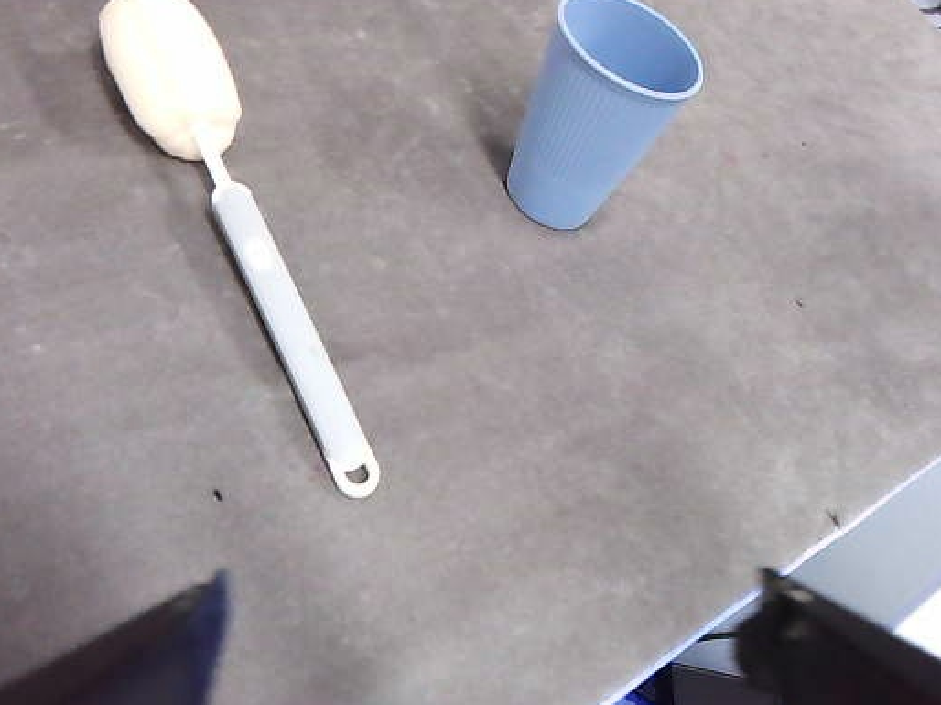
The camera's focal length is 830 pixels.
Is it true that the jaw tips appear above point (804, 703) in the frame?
yes
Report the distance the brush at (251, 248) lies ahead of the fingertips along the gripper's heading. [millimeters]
273 millimeters
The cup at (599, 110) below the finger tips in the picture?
no
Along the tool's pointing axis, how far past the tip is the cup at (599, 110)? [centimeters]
33.8 centimeters
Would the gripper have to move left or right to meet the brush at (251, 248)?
left
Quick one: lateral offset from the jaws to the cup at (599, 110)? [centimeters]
right 5.4 centimeters
